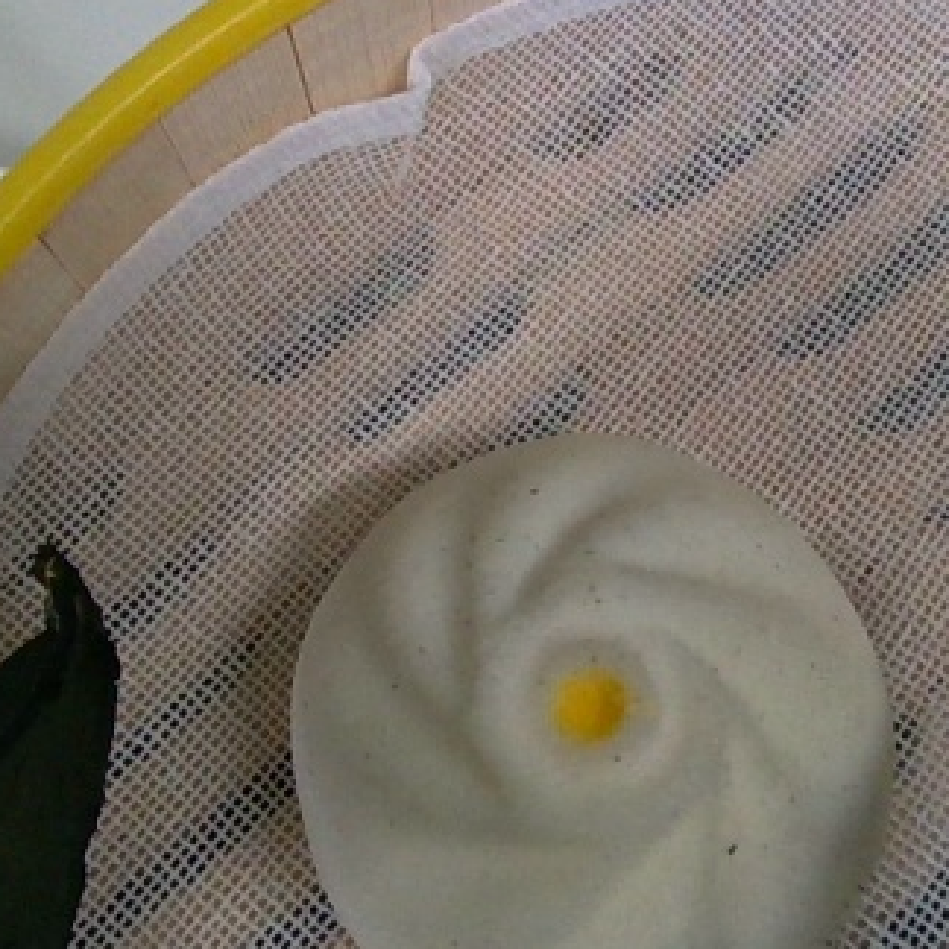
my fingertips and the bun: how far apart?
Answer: 1.2 cm.
